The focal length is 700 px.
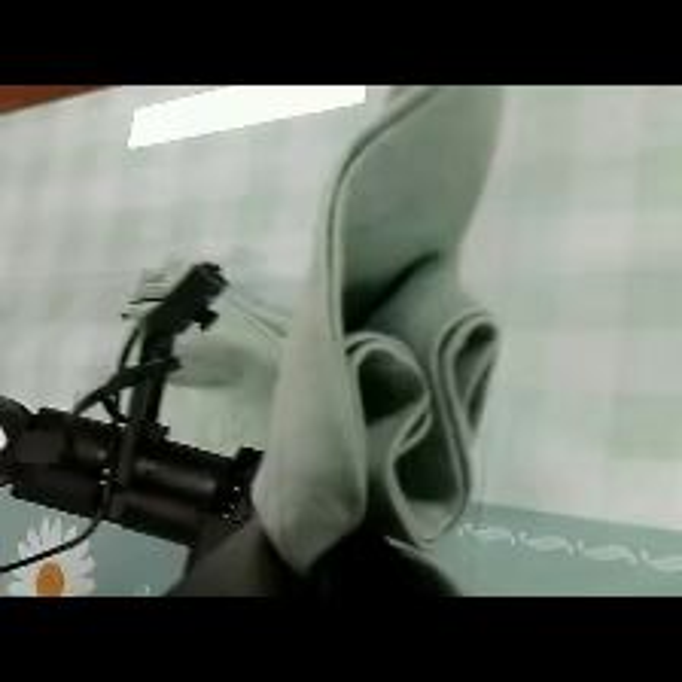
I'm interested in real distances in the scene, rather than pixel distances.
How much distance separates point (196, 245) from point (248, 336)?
0.110 meters

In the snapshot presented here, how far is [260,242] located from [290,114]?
0.362ft

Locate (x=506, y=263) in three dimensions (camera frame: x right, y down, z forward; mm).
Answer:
(139, -77, 459)

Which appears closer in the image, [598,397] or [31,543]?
[598,397]

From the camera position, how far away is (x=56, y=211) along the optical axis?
0.722 meters

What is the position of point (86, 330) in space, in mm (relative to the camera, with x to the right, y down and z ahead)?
(-200, -47, 668)

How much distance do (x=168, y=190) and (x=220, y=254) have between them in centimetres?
9.7

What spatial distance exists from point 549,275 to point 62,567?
477 mm

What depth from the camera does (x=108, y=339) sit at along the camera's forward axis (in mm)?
651

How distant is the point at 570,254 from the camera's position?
43.9cm

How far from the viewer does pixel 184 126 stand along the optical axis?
0.643 meters

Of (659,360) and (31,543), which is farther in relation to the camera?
(31,543)

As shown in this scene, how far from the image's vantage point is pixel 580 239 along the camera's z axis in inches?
17.24

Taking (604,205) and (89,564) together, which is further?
(89,564)

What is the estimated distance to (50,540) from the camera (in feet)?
2.124

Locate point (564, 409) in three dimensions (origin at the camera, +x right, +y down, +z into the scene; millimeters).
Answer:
(164, 18, 426)

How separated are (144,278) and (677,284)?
0.428m

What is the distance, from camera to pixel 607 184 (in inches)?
17.19

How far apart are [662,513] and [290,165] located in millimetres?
370

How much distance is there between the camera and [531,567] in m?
0.421

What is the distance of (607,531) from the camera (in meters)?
0.403
